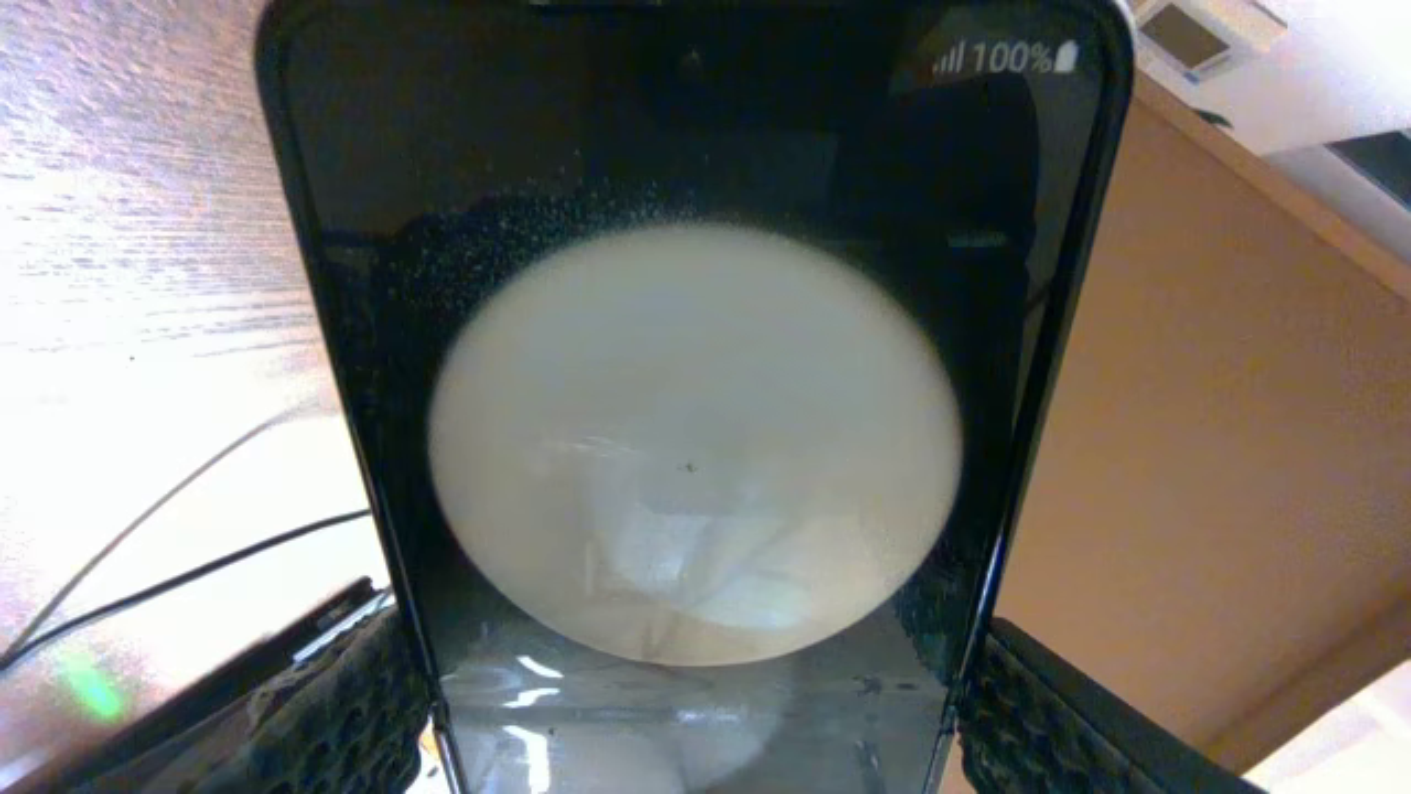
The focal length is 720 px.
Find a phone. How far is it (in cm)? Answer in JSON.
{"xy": [693, 228], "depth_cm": 6.6}
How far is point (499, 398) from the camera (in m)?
0.07
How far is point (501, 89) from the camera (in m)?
0.06
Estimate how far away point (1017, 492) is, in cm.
7.9
